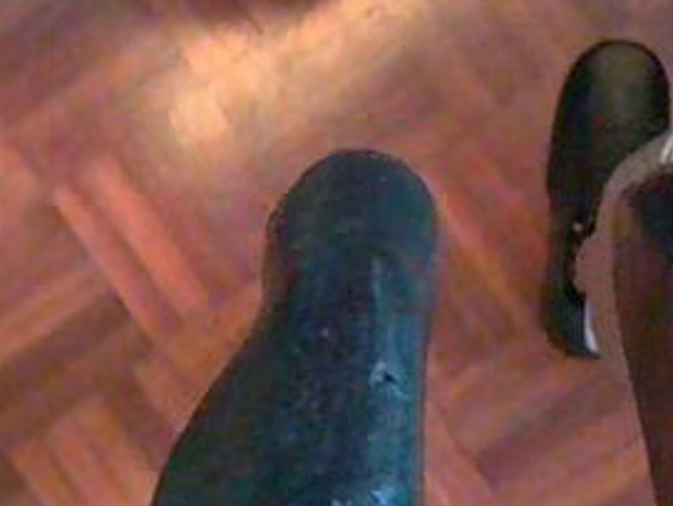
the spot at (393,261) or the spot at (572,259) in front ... spot at (393,261)
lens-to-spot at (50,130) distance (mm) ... 655
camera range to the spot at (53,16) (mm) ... 643
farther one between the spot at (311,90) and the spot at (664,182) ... spot at (311,90)
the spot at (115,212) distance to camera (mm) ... 658
